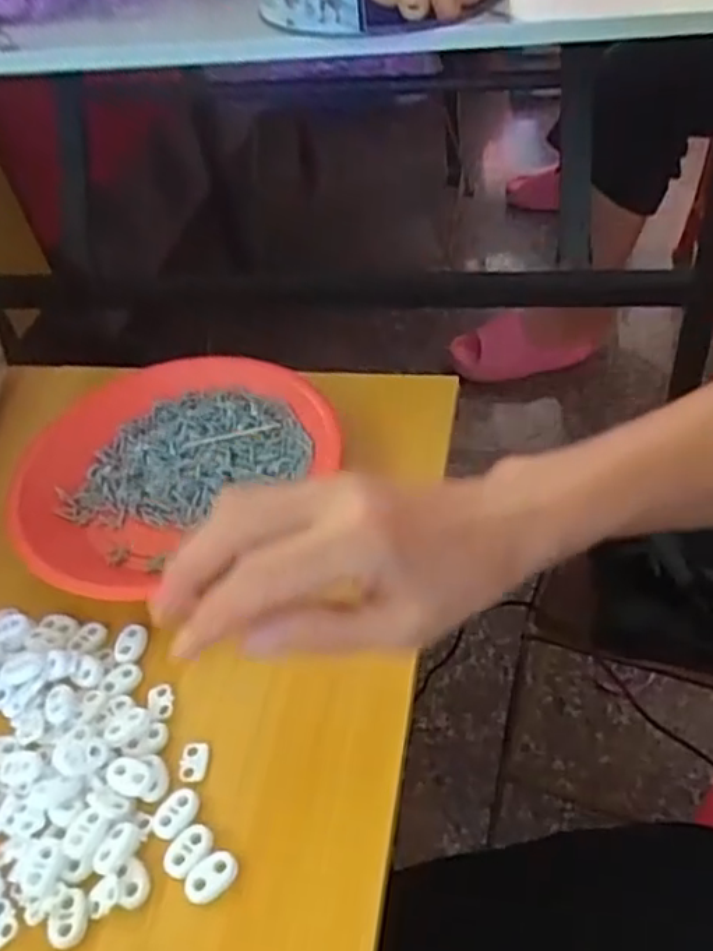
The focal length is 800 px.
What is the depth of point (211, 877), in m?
0.337
